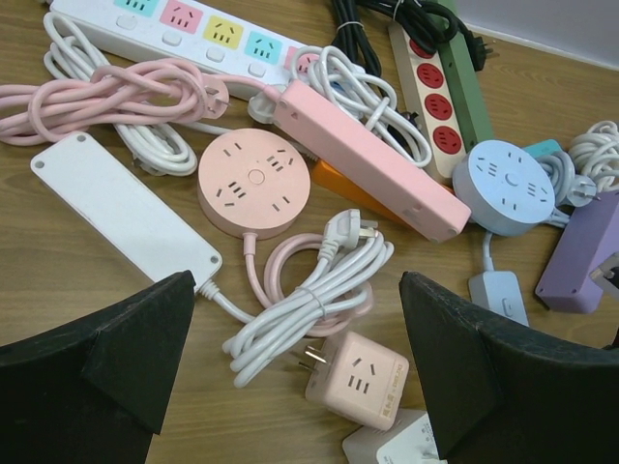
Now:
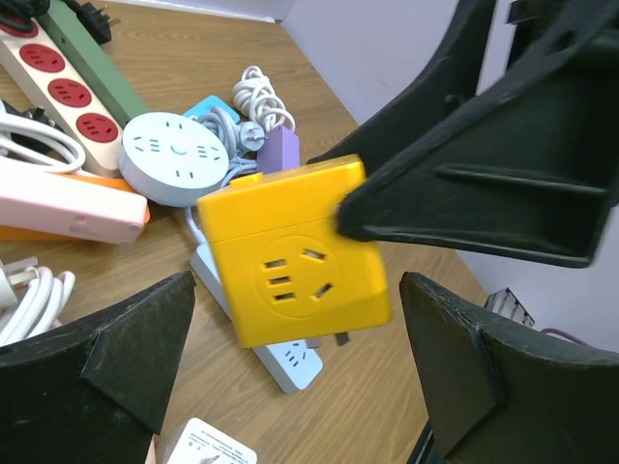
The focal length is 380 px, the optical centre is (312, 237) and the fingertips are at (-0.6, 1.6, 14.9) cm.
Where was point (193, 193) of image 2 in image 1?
[507, 223]
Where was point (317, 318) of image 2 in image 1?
out of view
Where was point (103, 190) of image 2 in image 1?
[443, 192]
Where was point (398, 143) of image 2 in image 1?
out of view
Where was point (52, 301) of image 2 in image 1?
[378, 259]
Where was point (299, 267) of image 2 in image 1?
out of view
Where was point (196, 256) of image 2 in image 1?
[479, 279]
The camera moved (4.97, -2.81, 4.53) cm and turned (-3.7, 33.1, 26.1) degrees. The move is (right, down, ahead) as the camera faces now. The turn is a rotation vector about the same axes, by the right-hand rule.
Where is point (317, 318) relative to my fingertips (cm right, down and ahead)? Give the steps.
Match in image 1: out of view, so can't triangulate
Depth by eye ≈ 13.4 cm
Right of the camera = (x - centre x) * depth / focal length = (317 - 312) * 13.4 / 380 = 0.2 cm
Down from the camera = (y - centre y) * depth / focal length = (318 - 237) * 13.4 / 380 = 2.9 cm
From the fingertips = (right, down, depth) - fingertips = (0.2, 2.9, 13.4) - (-0.6, 1.6, 14.9) = (0.8, 1.3, -1.5) cm
Would closing now pinch that exact spot? yes
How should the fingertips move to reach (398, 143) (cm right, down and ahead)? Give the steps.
Match in image 1: out of view, so can't triangulate
Depth by eye ≈ 18.2 cm
Right of the camera = (x - centre x) * depth / focal length = (398 - 312) * 18.2 / 380 = 4.1 cm
Down from the camera = (y - centre y) * depth / focal length = (143 - 237) * 18.2 / 380 = -4.5 cm
From the fingertips = (right, down, depth) - fingertips = (4.1, -4.5, 18.2) - (-0.6, 1.6, 14.9) = (4.7, -6.1, 3.3) cm
Would closing now pinch that exact spot? no
